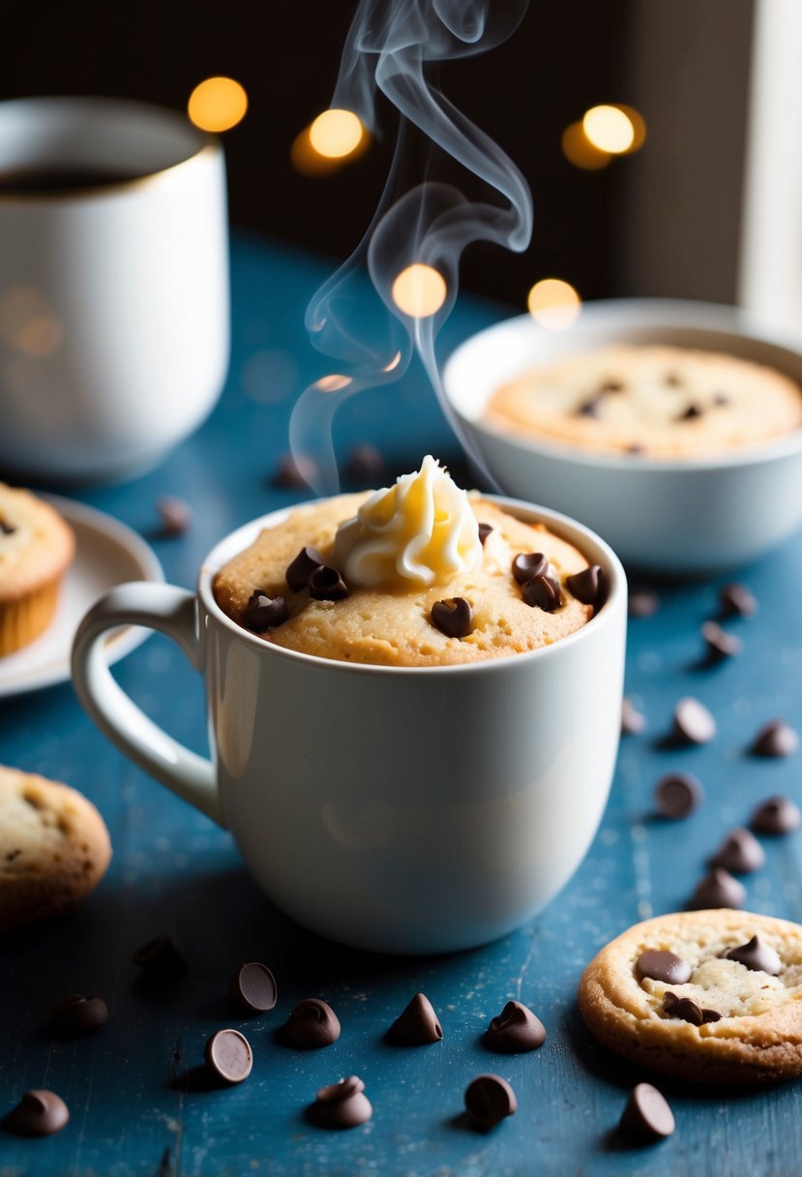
Operator: Camera distance of the whipped cream swirl at <410, 532>, in centimeters? Tell me briefly.
Robot: Roughly 44.7 centimetres from the viewpoint.
Operator: what depth is the mug handle at <124, 708> at
I need it in centimeters. Answer in a sentence.
Robot: The mug handle at <124, 708> sits about 48.2 centimetres away.
Operator: Give me the range from the camera to the white ceramic mug at <383, 763>. I need it in centimeters. Answer in a sentence.
Robot: I'd estimate 43.0 centimetres.
Operator: Give an estimate of the distance between the whipped cream swirl at <410, 532> and the white ceramic mug at <383, 763>. I need it in centimeters. Tell me briefly.
Robot: approx 5.0 centimetres
Operator: Distance of the surface at <385, 601> from the lens, in centimeters? Tell me briefly.
Robot: Approximately 44.6 centimetres.
Operator: If you measured from the camera, would the surface at <651, 528> or the surface at <36, 814> be closer? Answer in a sentence.
Robot: The surface at <36, 814> is in front.
Operator: Depth estimate for the mug cake at <408, 577>, please. I need it in centimeters. Answer in a sentence.
Robot: That's 44.7 centimetres.
